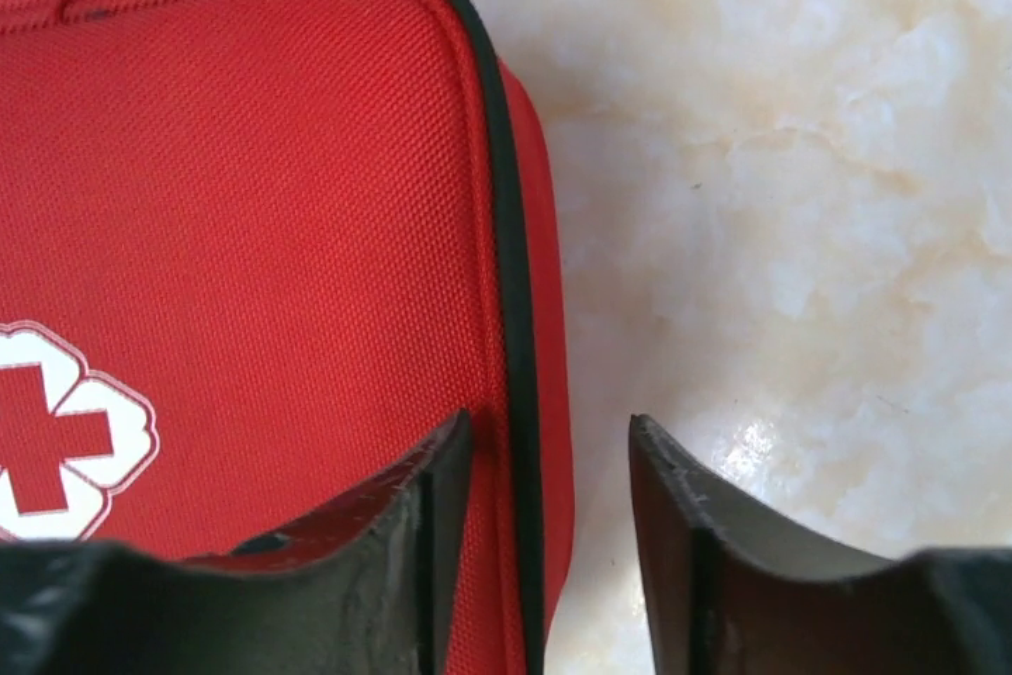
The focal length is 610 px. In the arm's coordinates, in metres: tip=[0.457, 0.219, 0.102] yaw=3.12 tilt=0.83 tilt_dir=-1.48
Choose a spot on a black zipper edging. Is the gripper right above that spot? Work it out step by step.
Black zipper edging: pixel (505, 162)
Where the gripper would land: (549, 425)
Error right in the picture: about -0.008 m
Error up in the picture: about 0.061 m
Picture right, in the arm's axes = (cos(yaw), sin(yaw)) = (cos(3.12), sin(3.12)) = (-1.000, 0.022)
Picture up, in the arm's axes = (-sin(yaw), cos(yaw)) = (-0.022, -1.000)
Move = error right * picture right + error up * picture up = -0.008 * (-1.000, 0.022) + 0.061 * (-0.022, -1.000) = (0.007, -0.061) m
New position = tip + move = (0.457, 0.219) + (0.007, -0.061) = (0.464, 0.158) m
Distance to move = sqrt(0.007^2 + (-0.061)^2) = 0.061 m
Lined up (within 0.02 m)? 0.061 >= 0.02, so no
